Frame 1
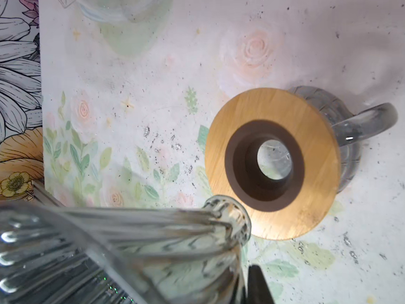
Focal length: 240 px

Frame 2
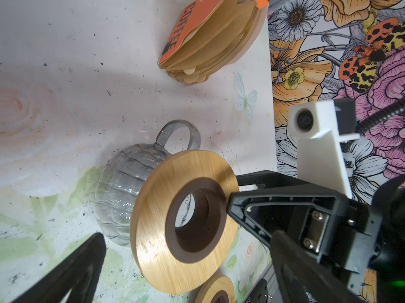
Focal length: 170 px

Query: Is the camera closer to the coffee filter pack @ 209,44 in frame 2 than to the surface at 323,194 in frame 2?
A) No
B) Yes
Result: A) No
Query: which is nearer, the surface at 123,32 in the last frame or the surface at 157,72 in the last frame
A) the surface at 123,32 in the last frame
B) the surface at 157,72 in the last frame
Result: A) the surface at 123,32 in the last frame
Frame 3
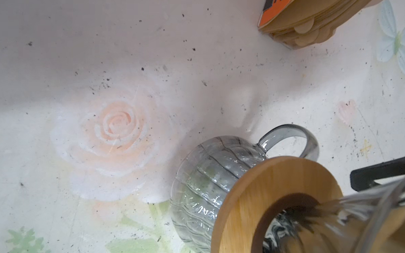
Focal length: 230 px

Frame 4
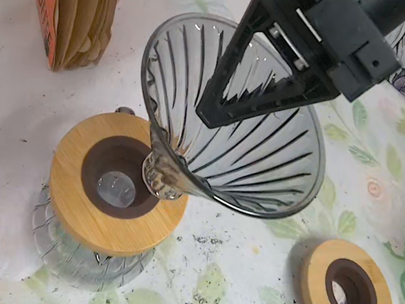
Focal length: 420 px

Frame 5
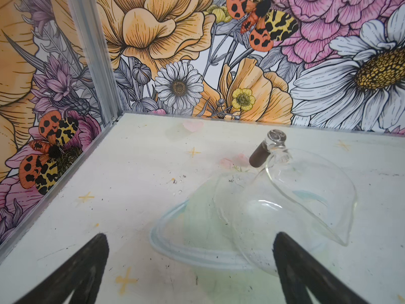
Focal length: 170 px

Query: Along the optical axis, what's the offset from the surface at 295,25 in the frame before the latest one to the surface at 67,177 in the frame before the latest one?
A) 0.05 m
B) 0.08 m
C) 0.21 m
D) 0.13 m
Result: B) 0.08 m
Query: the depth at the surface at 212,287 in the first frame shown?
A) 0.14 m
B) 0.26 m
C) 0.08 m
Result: C) 0.08 m
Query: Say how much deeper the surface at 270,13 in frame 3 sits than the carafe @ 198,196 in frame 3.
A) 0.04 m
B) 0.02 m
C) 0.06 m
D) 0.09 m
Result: C) 0.06 m
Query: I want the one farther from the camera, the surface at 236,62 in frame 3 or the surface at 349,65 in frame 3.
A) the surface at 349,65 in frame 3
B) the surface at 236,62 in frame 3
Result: A) the surface at 349,65 in frame 3
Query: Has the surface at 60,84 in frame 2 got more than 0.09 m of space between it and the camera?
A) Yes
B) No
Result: A) Yes
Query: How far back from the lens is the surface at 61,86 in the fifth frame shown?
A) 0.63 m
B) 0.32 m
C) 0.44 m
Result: B) 0.32 m
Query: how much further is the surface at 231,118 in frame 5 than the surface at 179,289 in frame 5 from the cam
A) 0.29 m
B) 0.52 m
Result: A) 0.29 m
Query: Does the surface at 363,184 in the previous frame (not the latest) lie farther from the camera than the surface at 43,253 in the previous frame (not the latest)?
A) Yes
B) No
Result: A) Yes
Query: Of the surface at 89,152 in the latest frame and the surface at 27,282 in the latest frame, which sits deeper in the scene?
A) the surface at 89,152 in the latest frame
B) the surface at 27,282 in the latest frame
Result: A) the surface at 89,152 in the latest frame
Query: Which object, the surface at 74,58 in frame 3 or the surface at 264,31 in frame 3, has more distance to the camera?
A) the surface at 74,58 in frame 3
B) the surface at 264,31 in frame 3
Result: B) the surface at 264,31 in frame 3
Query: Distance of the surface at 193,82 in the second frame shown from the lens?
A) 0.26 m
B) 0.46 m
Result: A) 0.26 m
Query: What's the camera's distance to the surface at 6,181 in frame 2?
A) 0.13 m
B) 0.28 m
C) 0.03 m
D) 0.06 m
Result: A) 0.13 m
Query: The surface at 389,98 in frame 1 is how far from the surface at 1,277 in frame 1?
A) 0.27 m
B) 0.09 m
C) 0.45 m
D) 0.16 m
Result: A) 0.27 m
